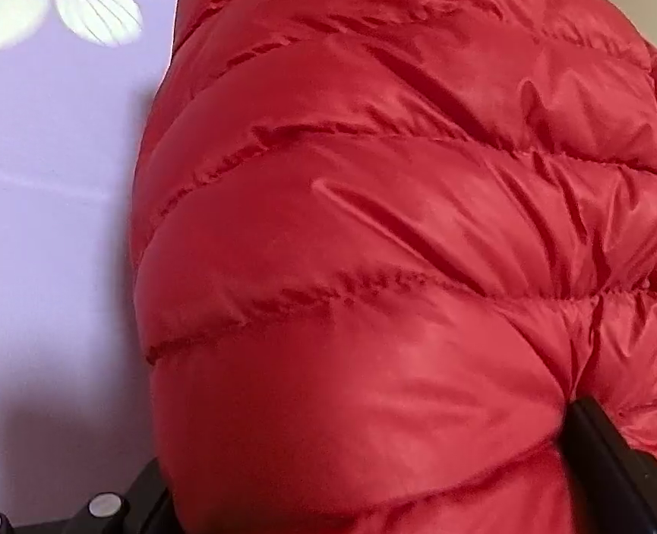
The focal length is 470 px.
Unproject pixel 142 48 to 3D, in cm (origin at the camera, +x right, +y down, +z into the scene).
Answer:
(-13.7, -15.3, 28.8)

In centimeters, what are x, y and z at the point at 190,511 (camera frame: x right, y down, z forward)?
(-2.7, 4.4, 7.5)

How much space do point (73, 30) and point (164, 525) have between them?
0.318 metres

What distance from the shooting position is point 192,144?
0.090 m

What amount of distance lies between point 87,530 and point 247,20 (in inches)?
4.31

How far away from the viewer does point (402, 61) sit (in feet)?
0.266

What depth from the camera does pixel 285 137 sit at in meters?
0.081

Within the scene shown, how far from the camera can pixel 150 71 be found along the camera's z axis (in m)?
0.281

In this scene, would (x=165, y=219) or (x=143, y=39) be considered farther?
(x=143, y=39)

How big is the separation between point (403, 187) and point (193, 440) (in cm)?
5.6

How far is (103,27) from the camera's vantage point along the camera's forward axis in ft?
0.904

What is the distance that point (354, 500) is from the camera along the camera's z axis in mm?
62

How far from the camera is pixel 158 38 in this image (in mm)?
301

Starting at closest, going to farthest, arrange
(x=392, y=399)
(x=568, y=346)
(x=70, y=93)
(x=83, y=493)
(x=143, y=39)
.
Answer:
(x=392, y=399)
(x=568, y=346)
(x=83, y=493)
(x=70, y=93)
(x=143, y=39)

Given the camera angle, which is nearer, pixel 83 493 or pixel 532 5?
pixel 532 5

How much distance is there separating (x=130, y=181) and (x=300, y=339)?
203 mm

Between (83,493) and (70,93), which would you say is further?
(70,93)

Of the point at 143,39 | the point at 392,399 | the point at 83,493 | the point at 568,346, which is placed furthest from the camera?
the point at 143,39

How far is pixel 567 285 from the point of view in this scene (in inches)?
3.47

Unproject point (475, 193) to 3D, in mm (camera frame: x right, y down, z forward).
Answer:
(26, -13, 79)

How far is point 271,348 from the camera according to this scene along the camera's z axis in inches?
2.81

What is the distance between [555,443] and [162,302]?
8.4cm

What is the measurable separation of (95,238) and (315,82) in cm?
17.0
